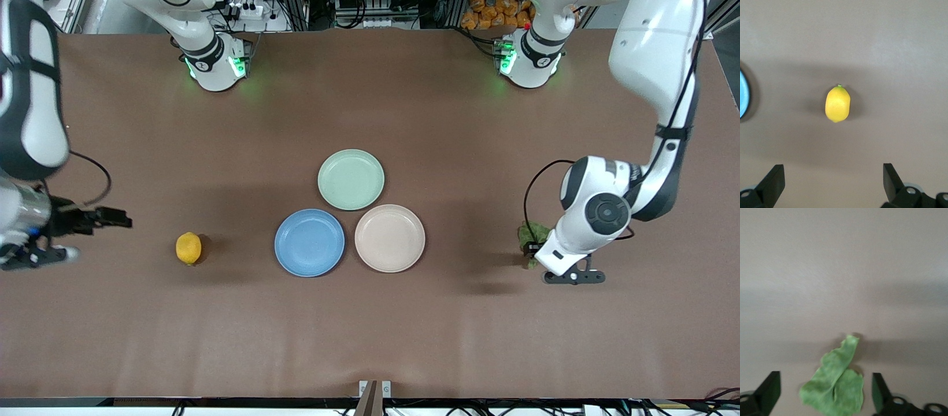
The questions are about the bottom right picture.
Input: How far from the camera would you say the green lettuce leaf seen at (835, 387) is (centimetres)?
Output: It's 27 centimetres away.
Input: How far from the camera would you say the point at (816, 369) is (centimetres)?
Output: It's 28 centimetres away.
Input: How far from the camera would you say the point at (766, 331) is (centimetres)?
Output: It's 28 centimetres away.
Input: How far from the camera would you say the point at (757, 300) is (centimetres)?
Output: It's 27 centimetres away.
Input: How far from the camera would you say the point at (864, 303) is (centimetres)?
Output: It's 26 centimetres away.
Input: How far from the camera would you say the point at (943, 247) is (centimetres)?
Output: It's 24 centimetres away.
